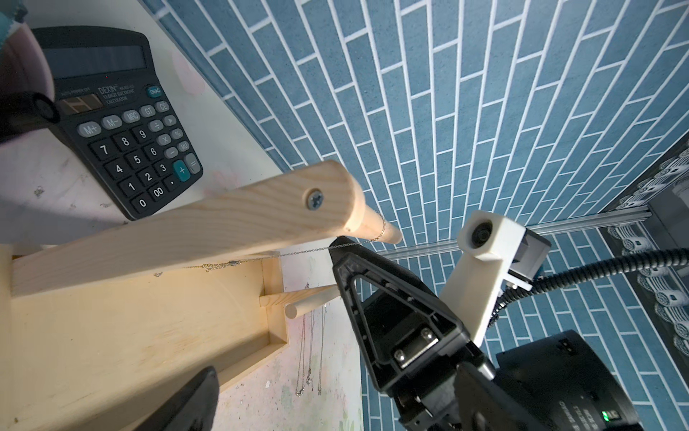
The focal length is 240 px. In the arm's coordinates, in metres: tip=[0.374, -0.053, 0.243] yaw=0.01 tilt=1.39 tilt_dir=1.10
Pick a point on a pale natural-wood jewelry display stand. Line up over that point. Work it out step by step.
Pale natural-wood jewelry display stand: at (108, 333)
Going straight down, the gripper lands at: (29, 383)
Offset right in the image ≈ 0.032 m
Offset up in the image ≈ 0.038 m
Image right, in the arm's axes = (cos(yaw), sin(yaw)) = (cos(0.01), sin(0.01)) = (1.000, 0.010)
Image up, in the arm's axes = (-sin(yaw), cos(yaw)) = (-0.010, 1.000)
Move = offset right × image right + offset up × image up = 0.032 × (1.000, 0.010) + 0.038 × (-0.010, 1.000) = (0.032, 0.038) m
Goal = tip + move = (0.374, -0.053) + (0.032, 0.038) = (0.406, -0.015) m
Distance to move = √(0.032² + 0.038²) = 0.050 m
Already lined up (within 0.02 m)? 0.050 ≥ 0.02, so no
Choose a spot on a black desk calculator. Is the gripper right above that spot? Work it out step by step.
Black desk calculator: at (120, 128)
Going straight down, the gripper lands at: (29, 383)
Offset right in the image ≈ -0.045 m, after correcting for the viewing angle (in raw pixels, the point is right of the landing spot)
Offset up in the image ≈ 0.193 m
Image right, in the arm's axes = (cos(yaw), sin(yaw)) = (cos(0.01), sin(0.01)) = (1.000, 0.010)
Image up, in the arm's axes = (-sin(yaw), cos(yaw)) = (-0.010, 1.000)
Move = offset right × image right + offset up × image up = -0.045 × (1.000, 0.010) + 0.193 × (-0.010, 1.000) = (-0.047, 0.193) m
Goal = tip + move = (0.374, -0.053) + (-0.047, 0.193) = (0.327, 0.140) m
Distance to move = √((-0.047)² + 0.193²) = 0.199 m
Lined up (within 0.02 m)? 0.199 ≥ 0.02, so no
